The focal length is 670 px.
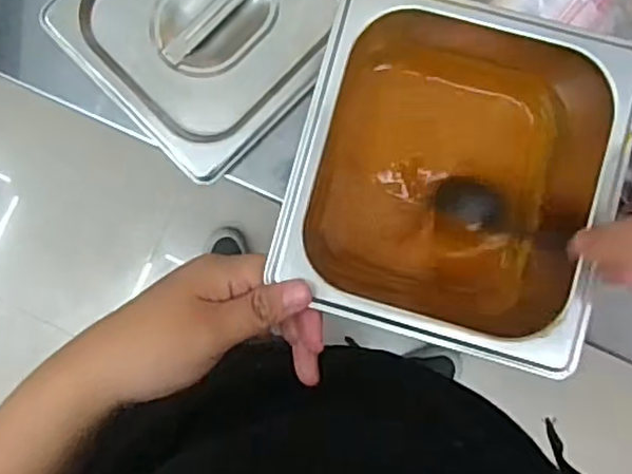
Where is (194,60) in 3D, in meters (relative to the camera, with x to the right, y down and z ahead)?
(-0.081, -0.118, 0.427)

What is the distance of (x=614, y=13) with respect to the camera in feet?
1.410

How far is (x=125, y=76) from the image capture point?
0.413 metres

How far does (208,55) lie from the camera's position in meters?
0.430

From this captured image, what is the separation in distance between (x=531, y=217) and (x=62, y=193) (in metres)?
1.442

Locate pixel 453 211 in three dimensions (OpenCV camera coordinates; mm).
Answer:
(85, -18, 430)

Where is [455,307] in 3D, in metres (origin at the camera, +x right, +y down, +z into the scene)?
(0.084, 0.040, 0.430)

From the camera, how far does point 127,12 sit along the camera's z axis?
41.1 centimetres

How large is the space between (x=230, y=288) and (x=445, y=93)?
0.190 m

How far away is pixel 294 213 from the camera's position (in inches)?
13.60

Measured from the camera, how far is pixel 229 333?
13.09 inches

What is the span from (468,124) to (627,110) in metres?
0.100

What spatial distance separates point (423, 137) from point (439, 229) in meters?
0.060

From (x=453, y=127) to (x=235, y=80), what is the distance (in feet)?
0.470

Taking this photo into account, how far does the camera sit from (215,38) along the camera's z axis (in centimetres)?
43.1

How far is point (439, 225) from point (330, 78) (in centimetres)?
13.4

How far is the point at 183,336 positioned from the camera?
0.327 meters

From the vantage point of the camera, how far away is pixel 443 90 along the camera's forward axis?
0.424 meters
